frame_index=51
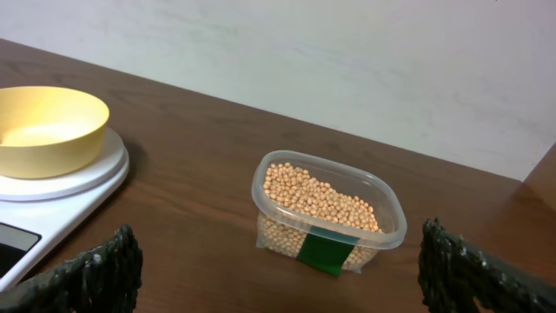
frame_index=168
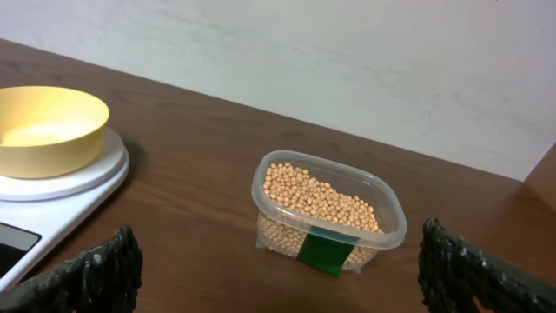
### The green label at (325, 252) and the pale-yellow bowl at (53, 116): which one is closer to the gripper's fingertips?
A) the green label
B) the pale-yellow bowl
A)

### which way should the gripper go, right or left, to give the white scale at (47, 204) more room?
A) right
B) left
A)

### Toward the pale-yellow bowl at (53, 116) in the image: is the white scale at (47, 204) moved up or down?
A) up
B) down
A)

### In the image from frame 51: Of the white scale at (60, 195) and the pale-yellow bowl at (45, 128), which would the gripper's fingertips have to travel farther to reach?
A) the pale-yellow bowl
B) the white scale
A)

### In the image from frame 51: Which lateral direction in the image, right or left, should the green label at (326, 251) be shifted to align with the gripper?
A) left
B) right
A)

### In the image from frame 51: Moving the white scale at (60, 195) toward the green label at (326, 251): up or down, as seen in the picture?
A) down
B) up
A)

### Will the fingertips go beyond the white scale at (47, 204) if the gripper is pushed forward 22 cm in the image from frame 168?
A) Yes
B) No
A)

